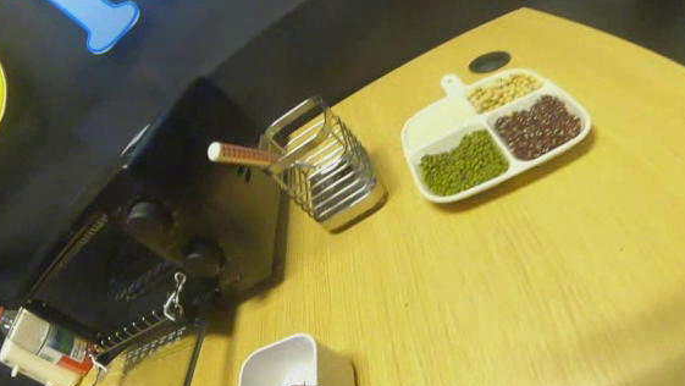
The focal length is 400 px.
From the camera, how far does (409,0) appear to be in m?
0.506

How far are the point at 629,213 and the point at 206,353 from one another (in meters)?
0.408

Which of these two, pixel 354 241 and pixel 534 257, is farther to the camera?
pixel 354 241

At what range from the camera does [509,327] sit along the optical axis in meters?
0.203

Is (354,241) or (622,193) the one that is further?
(354,241)

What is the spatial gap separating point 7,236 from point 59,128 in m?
0.360

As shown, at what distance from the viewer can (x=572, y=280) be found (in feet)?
0.656

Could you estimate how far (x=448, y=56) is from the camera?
500 mm

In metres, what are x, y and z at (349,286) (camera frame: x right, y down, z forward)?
(0.006, 0.086, 0.310)

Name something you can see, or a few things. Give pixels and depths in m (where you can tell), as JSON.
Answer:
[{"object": "white divided dish", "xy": [434, 132], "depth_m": 0.358}, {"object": "wire-mesh basket", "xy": [330, 169]}]

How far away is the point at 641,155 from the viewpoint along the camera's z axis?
22.4 cm

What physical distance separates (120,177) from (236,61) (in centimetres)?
34.0

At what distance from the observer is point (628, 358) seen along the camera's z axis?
146mm

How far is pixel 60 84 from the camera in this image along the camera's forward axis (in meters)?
0.535

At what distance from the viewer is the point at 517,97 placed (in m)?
0.323

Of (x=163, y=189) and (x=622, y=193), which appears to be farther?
(x=163, y=189)

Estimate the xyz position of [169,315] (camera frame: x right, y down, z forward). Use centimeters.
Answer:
(-17.6, 13.5, 34.9)

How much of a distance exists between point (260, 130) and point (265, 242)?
0.211 metres
